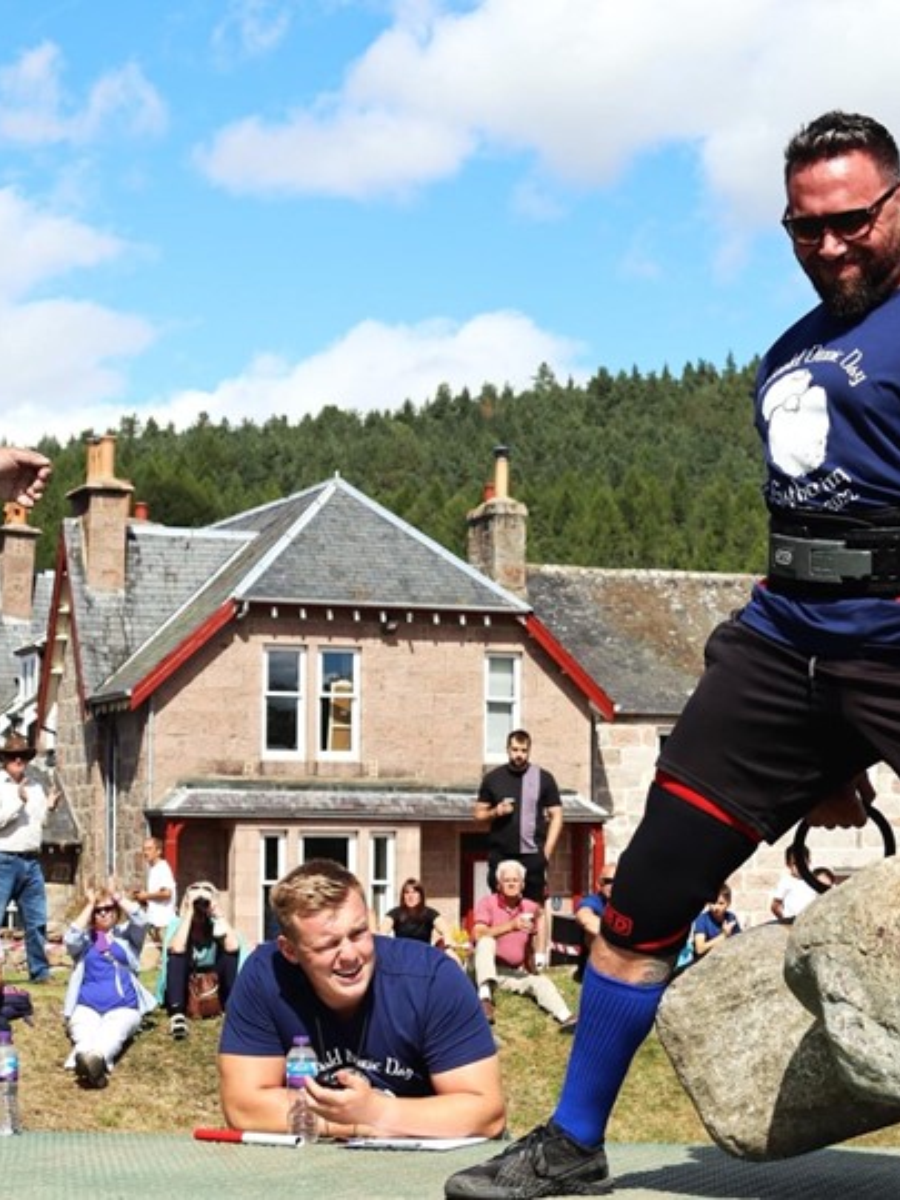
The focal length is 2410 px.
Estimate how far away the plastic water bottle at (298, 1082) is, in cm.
630.1
